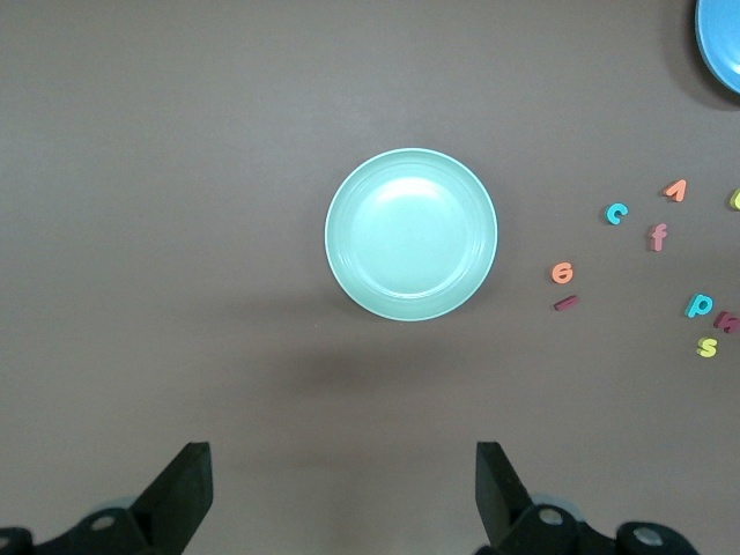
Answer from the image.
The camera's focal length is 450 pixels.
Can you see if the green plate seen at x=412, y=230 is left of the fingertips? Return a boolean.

false

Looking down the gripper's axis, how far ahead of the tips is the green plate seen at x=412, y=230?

37.7 centimetres

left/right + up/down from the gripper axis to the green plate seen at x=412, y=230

5.5 centimetres right, then 9.1 centimetres up

